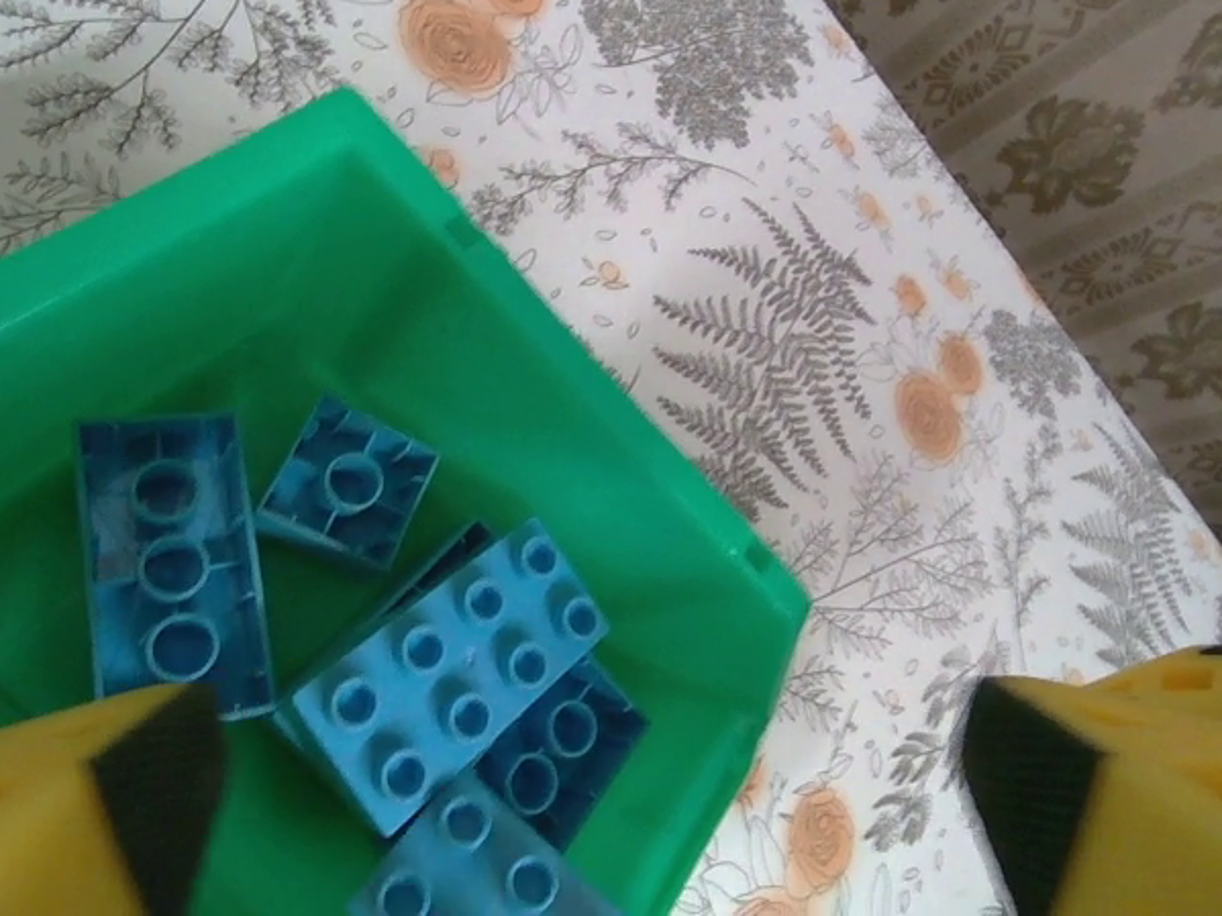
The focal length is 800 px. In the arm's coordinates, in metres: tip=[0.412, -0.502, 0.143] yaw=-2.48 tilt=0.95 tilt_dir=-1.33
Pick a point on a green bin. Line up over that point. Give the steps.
Green bin: at (427, 325)
Where the gripper would land: (408, 730)
Gap right in the image: about -0.005 m, ignoring height (the point only appears right of the landing spot because of the viewpoint)
Gap up in the image: about 0.078 m
Image right, in the arm's axes = (cos(yaw), sin(yaw)) = (cos(-2.48), sin(-2.48)) = (-0.789, -0.614)
Image up, in the arm's axes = (-sin(yaw), cos(yaw)) = (0.614, -0.789)
Move = gap right * image right + gap up * image up = -0.005 * (-0.789, -0.614) + 0.078 * (0.614, -0.789) = (0.052, -0.058) m
Target = tip + move = (0.412, -0.502) + (0.052, -0.058) = (0.464, -0.560) m
Length of the move = sqrt(0.052^2 + (-0.058)^2) = 0.078 m
Lined up to begin with (within 0.02 m)? 0.078 >= 0.02, so no
